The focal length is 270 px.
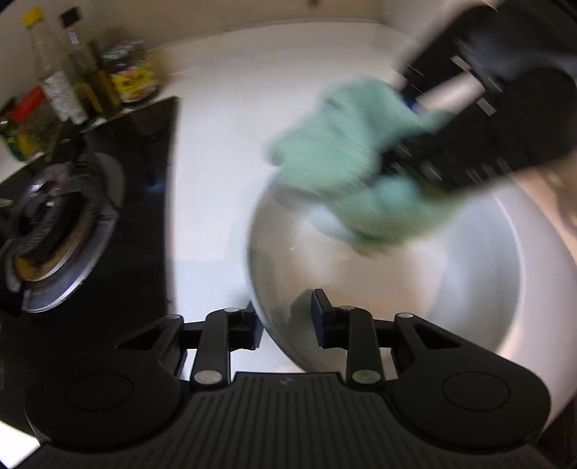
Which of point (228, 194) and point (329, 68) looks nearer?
point (228, 194)

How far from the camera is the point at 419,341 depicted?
0.237ft

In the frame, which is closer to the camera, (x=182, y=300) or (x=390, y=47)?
(x=182, y=300)

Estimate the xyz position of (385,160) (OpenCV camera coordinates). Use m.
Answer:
(0.056, -0.045, 0.149)

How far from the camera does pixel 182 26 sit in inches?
11.81

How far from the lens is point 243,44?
0.350m

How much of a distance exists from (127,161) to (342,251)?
0.821 feet

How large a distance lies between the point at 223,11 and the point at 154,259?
377 millimetres

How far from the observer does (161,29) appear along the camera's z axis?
292 millimetres

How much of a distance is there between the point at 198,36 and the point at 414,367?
47.3 centimetres

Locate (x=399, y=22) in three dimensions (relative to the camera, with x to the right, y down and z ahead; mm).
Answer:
(181, -354, 314)

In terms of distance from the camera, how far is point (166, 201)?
0.753 ft

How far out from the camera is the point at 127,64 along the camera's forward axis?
260 mm

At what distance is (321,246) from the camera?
0.189 meters

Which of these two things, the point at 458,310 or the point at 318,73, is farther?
the point at 318,73

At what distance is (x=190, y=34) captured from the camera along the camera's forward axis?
0.316m

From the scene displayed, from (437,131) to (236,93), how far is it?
0.277 meters

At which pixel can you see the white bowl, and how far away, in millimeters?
(469, 281), 155 millimeters
